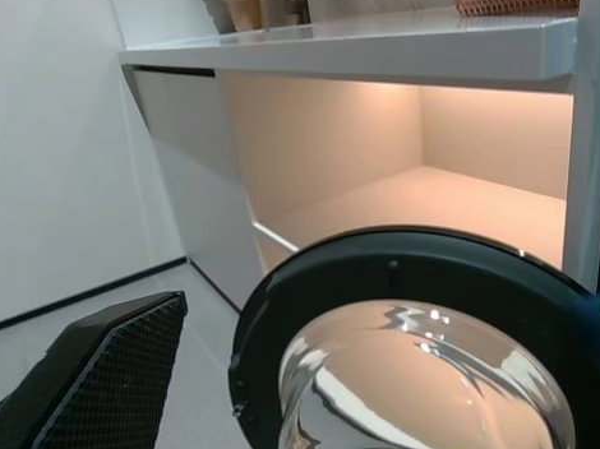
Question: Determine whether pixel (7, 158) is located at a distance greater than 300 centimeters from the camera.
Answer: no

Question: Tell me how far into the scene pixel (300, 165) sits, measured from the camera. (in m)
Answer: 1.137 meters

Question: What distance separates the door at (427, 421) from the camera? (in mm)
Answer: 425 millimeters

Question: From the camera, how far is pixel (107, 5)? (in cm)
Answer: 161.8 centimeters

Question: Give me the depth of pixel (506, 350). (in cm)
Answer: 40.3 centimeters

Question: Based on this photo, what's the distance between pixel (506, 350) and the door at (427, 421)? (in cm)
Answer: 9.6 centimeters

